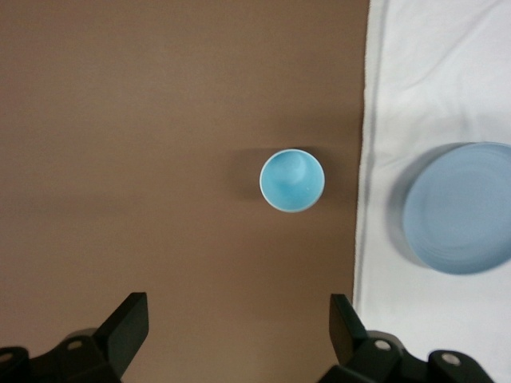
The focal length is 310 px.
distance left right from fingers to the plate at pixel x=457, y=211?
[1] 30 cm to the right
[2] 30 cm to the left
Answer: [1] 30 cm to the right
In the end effector's frame, what is the left/right and up/down move toward the cup at pixel x=291, y=179?
[1] 6 cm to the left, 6 cm down
[2] 6 cm to the right, 6 cm up
[3] 6 cm to the left, 6 cm up
[4] 6 cm to the right, 6 cm down
Answer: [2] 6 cm to the right, 6 cm up
How far is the plate at pixel x=457, y=211 from me, looking through this camera?
[1] 45 cm
[2] 5 cm
[3] 10 cm
[4] 21 cm
Answer: [1] 45 cm
What forward advance puts the fingertips level with the cup at pixel x=291, y=179?
[1] 41 cm
[2] 19 cm
[3] 28 cm
[4] 60 cm
Answer: [3] 28 cm
